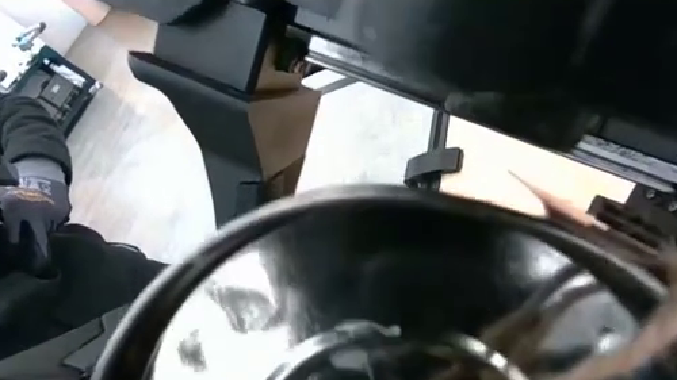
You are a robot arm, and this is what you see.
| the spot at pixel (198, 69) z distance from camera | 8.7 centimeters |
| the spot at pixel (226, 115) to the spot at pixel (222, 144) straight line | 1.0 centimeters |
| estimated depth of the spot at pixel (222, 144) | 10.0 centimeters |
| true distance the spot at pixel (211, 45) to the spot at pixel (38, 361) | 6.1 centimeters |
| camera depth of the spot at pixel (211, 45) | 8.4 centimeters |
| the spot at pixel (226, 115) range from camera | 9.2 centimeters |
